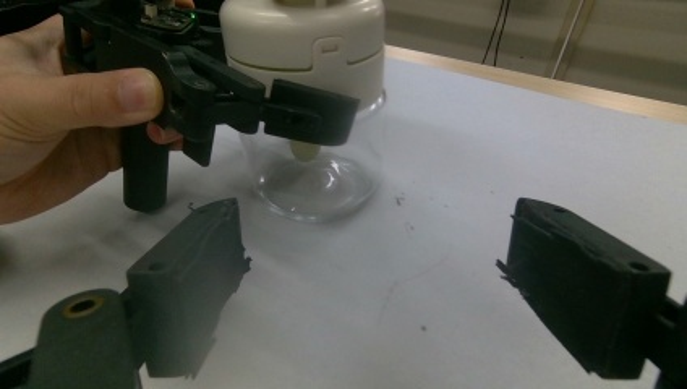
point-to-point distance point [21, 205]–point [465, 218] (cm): 23.1
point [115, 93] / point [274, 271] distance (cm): 10.8
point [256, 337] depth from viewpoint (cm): 15.7
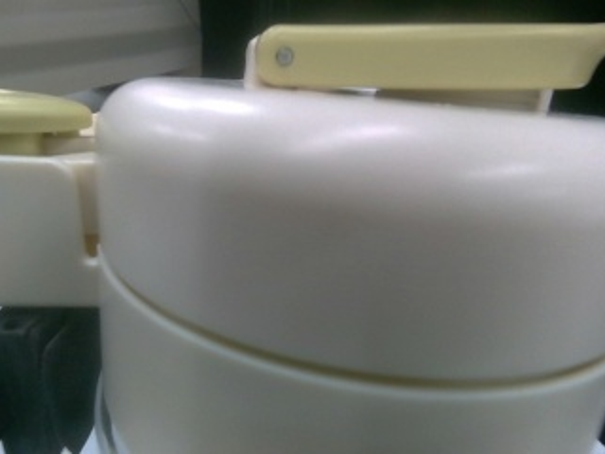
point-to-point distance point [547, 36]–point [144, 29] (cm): 148.3
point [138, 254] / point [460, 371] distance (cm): 4.2
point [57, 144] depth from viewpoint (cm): 6.4
